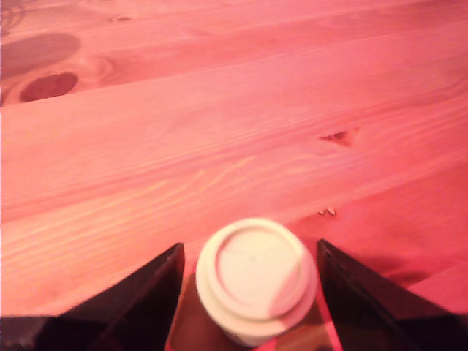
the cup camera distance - 97 mm
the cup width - 34 mm
